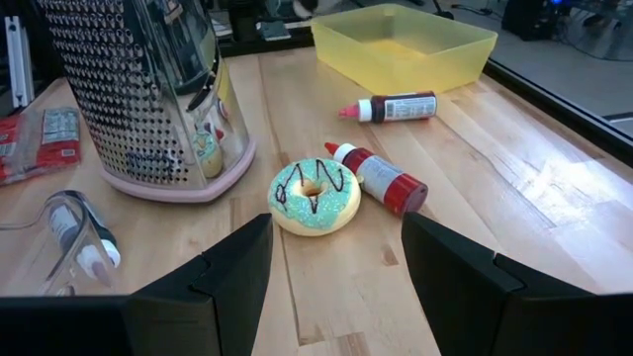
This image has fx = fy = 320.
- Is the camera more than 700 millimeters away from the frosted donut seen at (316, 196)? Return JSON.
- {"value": false}
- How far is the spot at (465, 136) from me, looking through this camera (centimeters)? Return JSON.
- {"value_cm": 38.4}
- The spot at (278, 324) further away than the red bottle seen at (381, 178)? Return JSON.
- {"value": false}
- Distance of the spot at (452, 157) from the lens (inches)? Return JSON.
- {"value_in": 14.0}
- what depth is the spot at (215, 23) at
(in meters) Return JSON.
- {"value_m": 0.694}
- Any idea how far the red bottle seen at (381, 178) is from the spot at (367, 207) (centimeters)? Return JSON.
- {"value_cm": 3.3}
